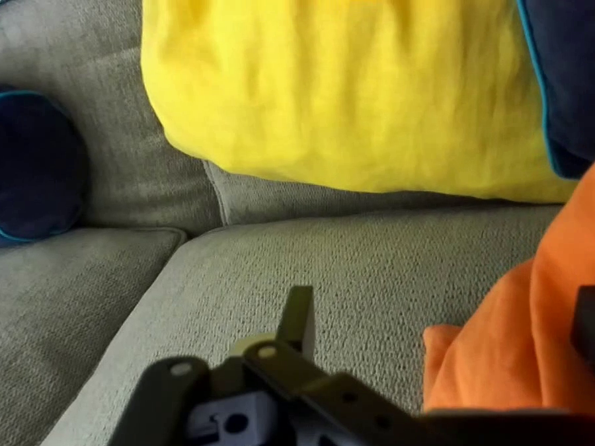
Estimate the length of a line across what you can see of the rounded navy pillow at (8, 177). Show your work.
Actual span ≈ 16.2 cm
Endpoints: (8, 86), (8, 244)
Apparent span = 244 - 86 = 158 px
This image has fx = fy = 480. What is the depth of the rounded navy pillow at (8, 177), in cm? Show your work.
Depth = focal length * actual span / apparent span = 480 * 16.2 / 158 = 49.2 cm
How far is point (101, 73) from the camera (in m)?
0.530
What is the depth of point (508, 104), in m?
0.303
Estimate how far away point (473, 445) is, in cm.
8.6
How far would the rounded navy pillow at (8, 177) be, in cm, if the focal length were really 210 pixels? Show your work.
Depth = focal length * actual span / apparent span = 210 * 16.2 / 158 = 21.5 cm
